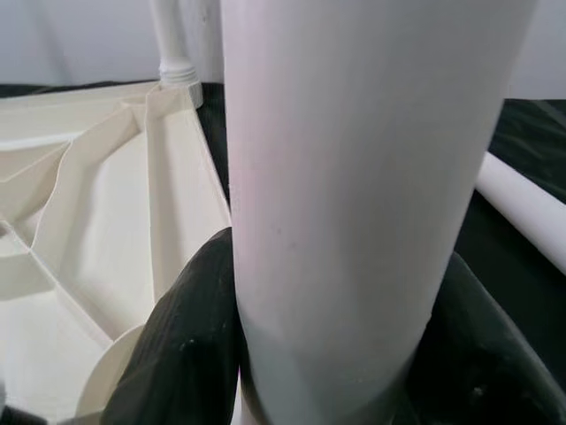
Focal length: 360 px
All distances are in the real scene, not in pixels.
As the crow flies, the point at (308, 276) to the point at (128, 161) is 378 mm.
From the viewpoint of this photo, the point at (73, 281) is 247 mm away.
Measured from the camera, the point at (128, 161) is 384 mm away.
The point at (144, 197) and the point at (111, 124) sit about 149 mm from each other.
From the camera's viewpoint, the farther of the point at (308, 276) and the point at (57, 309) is the point at (57, 309).
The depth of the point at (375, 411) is 63 mm.
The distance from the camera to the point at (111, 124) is 416 mm.
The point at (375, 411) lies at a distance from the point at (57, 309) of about 252 mm.
